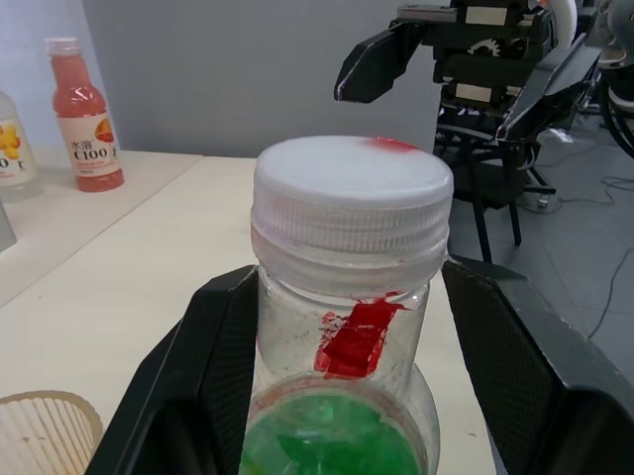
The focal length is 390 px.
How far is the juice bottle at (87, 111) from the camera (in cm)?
48.6
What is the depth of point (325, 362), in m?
0.081
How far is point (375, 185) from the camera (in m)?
0.063
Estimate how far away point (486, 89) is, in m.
0.210
